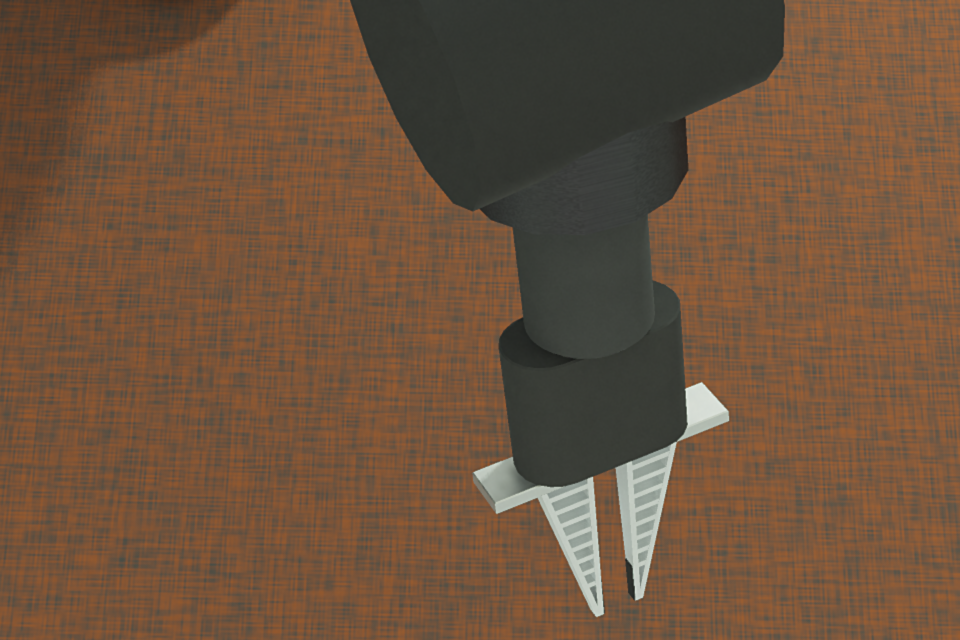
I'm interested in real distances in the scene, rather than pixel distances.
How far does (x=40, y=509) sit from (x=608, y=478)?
27.6 centimetres

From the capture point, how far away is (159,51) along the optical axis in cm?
115.4

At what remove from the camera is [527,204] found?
754 millimetres

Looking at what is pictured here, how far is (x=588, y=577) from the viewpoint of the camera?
912mm

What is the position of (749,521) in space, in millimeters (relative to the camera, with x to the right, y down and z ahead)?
(131, 98, 1049)

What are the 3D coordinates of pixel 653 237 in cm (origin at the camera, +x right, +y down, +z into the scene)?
(8.9, -4.2, 111.3)

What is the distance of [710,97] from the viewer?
0.746 metres

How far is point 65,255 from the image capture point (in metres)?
1.103

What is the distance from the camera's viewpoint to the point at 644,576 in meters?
0.922

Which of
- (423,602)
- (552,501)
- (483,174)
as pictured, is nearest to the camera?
(483,174)

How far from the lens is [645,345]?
82.8 cm

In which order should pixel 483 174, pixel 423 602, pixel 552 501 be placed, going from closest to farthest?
pixel 483 174
pixel 552 501
pixel 423 602

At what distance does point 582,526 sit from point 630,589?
0.177ft

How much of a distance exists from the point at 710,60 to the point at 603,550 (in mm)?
376

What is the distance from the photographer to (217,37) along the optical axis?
115.9 cm

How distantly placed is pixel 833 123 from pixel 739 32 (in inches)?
17.17

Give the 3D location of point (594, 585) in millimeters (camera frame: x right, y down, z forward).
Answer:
(48, 112, 914)

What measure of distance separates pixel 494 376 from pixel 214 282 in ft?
0.495

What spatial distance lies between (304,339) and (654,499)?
0.255m

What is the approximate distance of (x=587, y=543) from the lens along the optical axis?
89.4cm

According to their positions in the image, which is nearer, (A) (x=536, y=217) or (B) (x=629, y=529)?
(A) (x=536, y=217)

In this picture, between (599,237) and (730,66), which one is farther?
(599,237)
